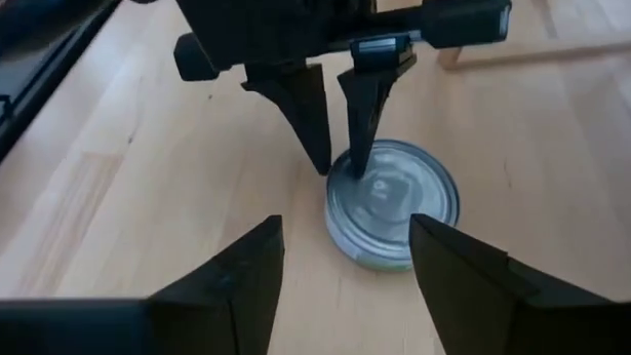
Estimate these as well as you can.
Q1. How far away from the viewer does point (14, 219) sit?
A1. Roughly 235 mm.

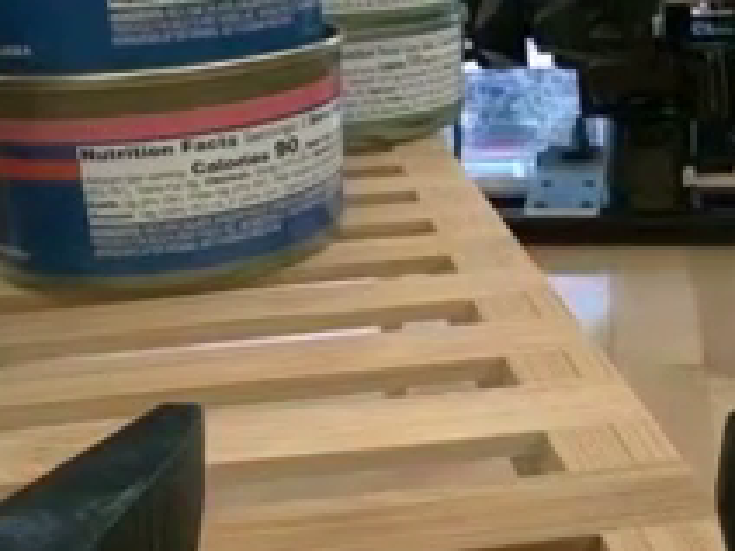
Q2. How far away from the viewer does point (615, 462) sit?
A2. Roughly 153 mm.

